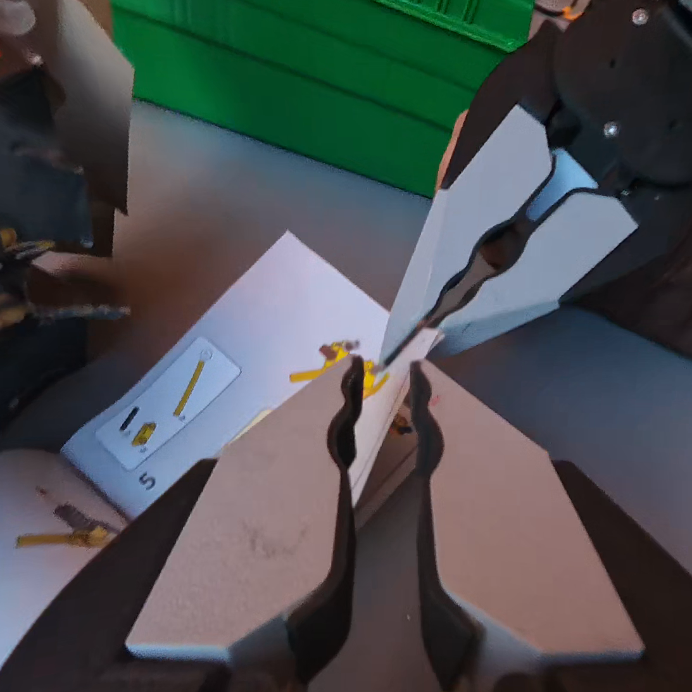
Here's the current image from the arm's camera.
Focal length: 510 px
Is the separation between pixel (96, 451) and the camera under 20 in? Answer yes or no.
yes

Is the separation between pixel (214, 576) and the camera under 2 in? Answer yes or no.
no

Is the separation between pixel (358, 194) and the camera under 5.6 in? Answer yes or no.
no

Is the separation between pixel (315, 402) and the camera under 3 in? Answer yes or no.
no

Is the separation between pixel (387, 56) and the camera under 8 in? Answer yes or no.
no

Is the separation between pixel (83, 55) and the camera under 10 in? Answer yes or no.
yes

